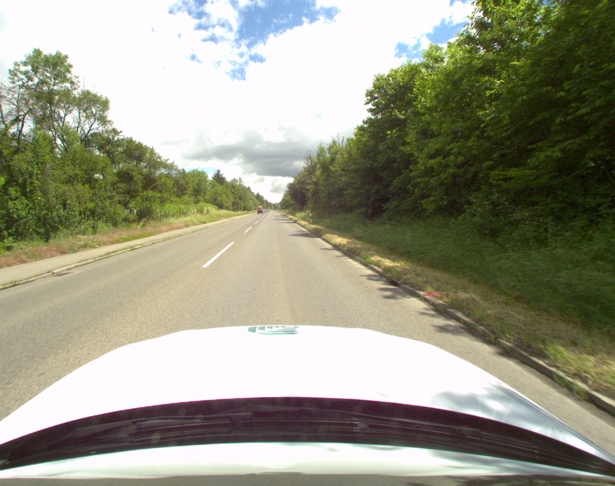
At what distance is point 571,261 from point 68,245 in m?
15.0

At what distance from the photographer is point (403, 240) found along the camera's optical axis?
446 inches

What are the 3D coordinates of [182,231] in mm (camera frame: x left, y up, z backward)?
(9896, 869, -23811)

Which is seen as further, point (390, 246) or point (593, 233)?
point (390, 246)

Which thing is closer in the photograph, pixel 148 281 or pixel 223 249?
pixel 148 281

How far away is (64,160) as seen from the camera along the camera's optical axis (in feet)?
66.0

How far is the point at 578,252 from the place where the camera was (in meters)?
6.47

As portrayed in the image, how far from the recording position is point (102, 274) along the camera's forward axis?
7.83m

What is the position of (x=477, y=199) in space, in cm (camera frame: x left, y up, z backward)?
(-518, 138, -1040)

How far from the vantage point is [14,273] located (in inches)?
312

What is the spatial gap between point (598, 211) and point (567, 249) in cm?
160

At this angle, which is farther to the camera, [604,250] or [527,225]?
[527,225]

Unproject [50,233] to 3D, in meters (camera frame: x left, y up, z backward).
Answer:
(14.54, 0.46, -16.15)

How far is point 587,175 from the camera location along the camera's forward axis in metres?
9.04

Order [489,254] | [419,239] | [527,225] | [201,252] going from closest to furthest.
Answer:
[489,254], [527,225], [419,239], [201,252]

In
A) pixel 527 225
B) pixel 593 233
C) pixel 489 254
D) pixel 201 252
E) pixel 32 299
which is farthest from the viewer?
pixel 201 252

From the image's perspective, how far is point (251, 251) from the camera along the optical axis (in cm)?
1140

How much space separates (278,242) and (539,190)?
909 centimetres

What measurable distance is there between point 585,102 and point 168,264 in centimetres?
1043

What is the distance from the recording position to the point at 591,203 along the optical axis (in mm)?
8245

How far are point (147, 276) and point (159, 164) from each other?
881 inches

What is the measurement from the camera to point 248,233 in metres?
19.7

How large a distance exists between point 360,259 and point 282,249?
3.50 m
